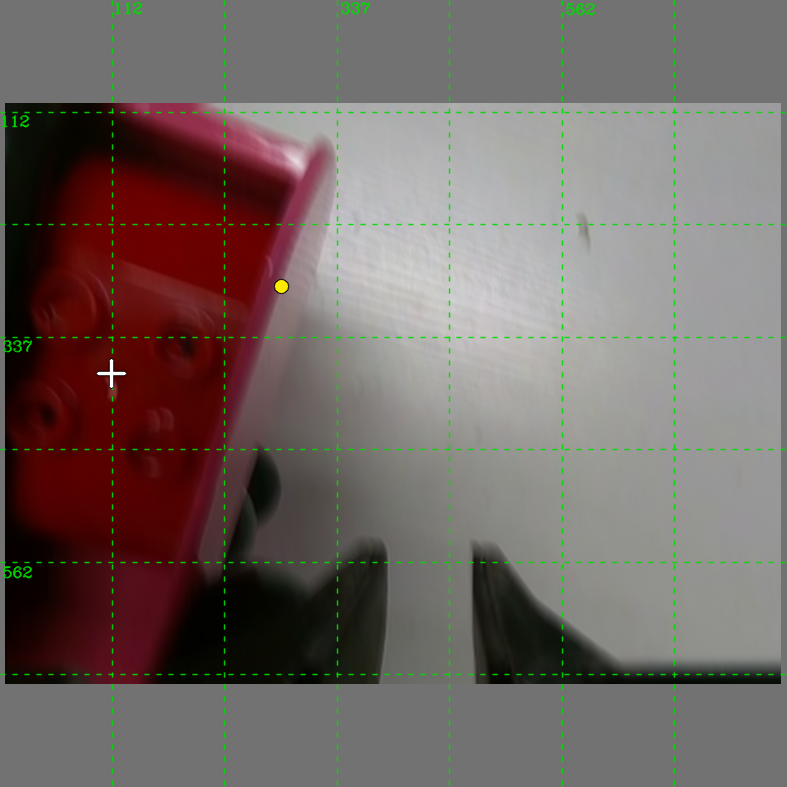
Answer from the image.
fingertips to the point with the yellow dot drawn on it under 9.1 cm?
yep
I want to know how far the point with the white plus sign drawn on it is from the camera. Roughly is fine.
roughly 10 cm
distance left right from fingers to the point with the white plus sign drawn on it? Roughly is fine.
left 4 cm
